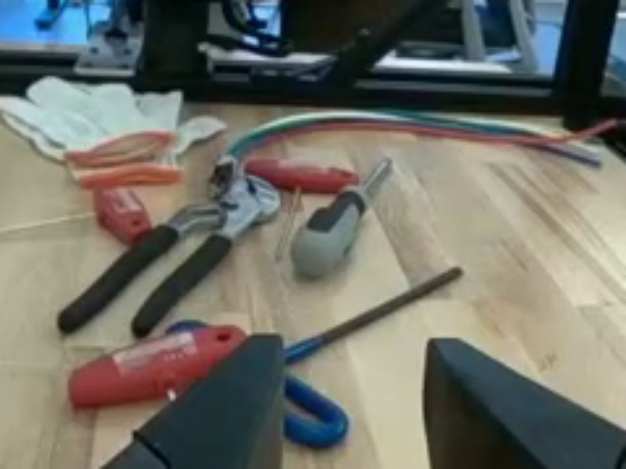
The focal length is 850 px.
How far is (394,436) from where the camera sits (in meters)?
0.36

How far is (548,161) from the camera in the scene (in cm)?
66.6

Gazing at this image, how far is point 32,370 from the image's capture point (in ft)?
1.21

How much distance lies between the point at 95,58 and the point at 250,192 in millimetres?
252

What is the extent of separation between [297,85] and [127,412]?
0.44m

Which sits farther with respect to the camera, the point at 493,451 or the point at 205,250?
the point at 205,250

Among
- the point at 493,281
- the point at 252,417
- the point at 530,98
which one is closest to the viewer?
the point at 252,417

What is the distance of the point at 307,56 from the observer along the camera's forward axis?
2.509ft

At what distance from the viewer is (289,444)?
34.5 cm

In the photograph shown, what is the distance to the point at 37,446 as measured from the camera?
327mm

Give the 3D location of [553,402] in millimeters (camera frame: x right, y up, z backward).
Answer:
(24, -17, -86)

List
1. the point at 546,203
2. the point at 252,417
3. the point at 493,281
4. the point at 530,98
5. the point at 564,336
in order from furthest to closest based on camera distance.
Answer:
the point at 530,98, the point at 546,203, the point at 493,281, the point at 564,336, the point at 252,417

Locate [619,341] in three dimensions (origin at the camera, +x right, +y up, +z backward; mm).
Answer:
(156, -55, -440)

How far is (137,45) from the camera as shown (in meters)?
0.74

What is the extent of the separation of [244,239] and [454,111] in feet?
1.07

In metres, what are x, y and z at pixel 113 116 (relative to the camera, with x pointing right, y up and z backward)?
(-0.146, 0.086, -0.616)

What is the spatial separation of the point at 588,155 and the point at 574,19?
14.6 centimetres

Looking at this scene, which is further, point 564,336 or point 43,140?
point 43,140

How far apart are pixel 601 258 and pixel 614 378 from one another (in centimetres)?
13.0

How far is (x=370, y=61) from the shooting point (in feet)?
2.42

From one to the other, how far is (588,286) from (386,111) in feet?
0.98

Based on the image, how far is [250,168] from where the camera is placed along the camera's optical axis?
58.4 centimetres

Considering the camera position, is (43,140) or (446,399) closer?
(446,399)
